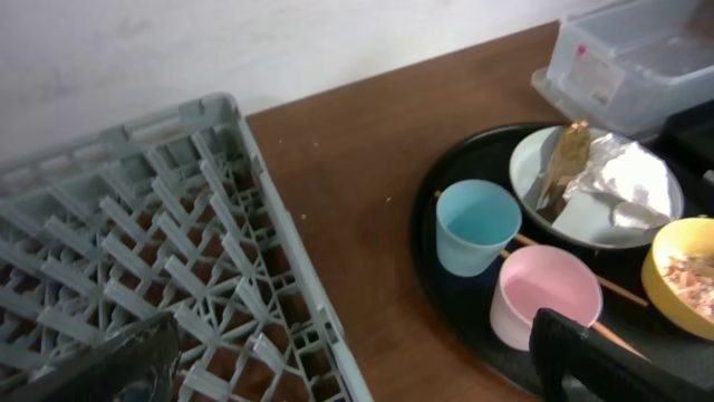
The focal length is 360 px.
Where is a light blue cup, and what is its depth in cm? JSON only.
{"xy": [480, 218], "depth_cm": 38.0}
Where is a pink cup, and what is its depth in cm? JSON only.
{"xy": [547, 279], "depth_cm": 32.4}
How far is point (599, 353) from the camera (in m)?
0.07
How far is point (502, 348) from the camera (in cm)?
34.6
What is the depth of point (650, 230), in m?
0.41
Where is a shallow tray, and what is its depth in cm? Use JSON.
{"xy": [681, 352], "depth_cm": 33.4}
